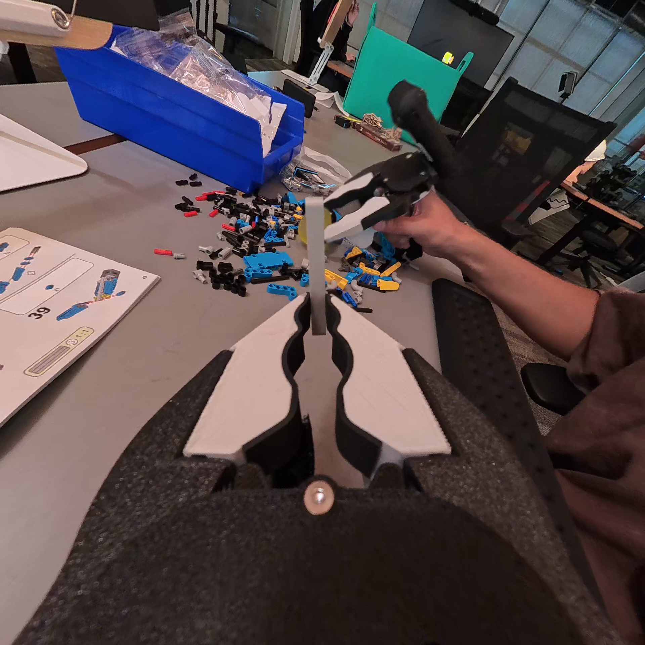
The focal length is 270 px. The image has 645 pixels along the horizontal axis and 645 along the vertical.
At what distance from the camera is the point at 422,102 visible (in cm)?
26.0

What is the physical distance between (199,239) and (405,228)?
0.861 feet

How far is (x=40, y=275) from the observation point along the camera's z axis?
0.716 ft

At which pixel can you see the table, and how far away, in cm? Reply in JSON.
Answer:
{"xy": [122, 349], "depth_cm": 20.5}

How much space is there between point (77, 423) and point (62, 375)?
0.037 meters

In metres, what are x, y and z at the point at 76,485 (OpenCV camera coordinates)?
(-0.136, 0.090, 0.150)

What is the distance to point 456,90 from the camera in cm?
250.6

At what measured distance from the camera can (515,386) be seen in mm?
301

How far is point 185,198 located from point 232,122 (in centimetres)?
11.5

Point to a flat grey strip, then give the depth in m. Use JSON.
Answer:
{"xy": [315, 265], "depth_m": 0.130}

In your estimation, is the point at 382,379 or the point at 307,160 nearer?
the point at 382,379

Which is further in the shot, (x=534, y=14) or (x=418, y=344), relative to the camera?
(x=534, y=14)

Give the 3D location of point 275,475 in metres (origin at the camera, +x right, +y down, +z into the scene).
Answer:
(-0.032, 0.105, 0.185)

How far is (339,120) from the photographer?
0.945m

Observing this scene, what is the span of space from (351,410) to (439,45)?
6.979 metres

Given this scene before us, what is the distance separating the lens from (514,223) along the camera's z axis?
0.985 m

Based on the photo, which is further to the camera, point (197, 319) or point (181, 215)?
point (181, 215)

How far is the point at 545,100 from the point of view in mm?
1026

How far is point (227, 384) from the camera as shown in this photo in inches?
3.19
